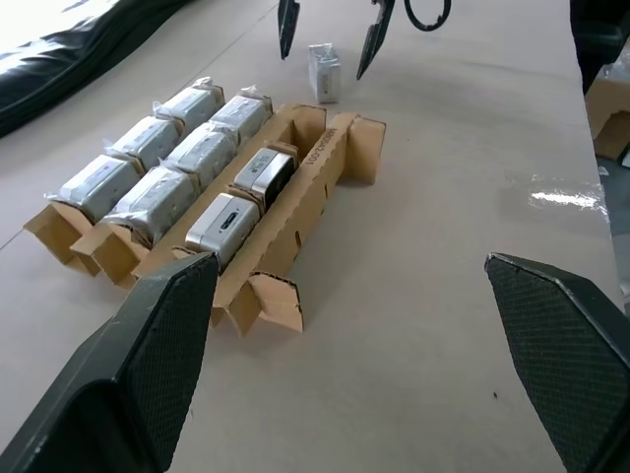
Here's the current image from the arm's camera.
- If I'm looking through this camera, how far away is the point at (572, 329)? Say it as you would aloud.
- Seven centimetres.
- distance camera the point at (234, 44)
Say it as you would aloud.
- Forty-three centimetres.
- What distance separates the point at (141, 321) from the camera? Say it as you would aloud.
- Seven centimetres.
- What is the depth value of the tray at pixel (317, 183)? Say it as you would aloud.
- Twenty-four centimetres.
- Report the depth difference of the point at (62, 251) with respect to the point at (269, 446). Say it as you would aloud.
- Six centimetres.
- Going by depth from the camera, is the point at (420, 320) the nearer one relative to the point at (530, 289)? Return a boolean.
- False
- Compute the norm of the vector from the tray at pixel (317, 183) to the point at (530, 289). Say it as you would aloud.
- Seventeen centimetres.
